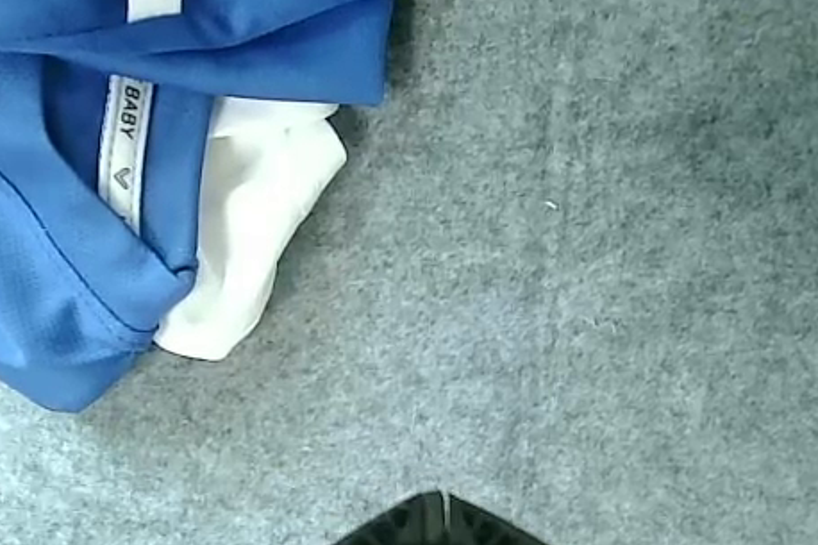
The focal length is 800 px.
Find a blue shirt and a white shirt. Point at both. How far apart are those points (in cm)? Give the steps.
Blue shirt: at (49, 215), depth ≈ 20.5 cm
White shirt: at (254, 215), depth ≈ 22.2 cm
Difference across the image ≈ 4.7 cm
Depth difference = 22.2 − 20.5 = 1.7 cm
Total distance = √(difference across the image² + depth difference²) = √(4.7² + 1.7²) = 5.0 cm
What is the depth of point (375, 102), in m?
0.217
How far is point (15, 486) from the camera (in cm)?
27.9
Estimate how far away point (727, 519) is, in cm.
23.9
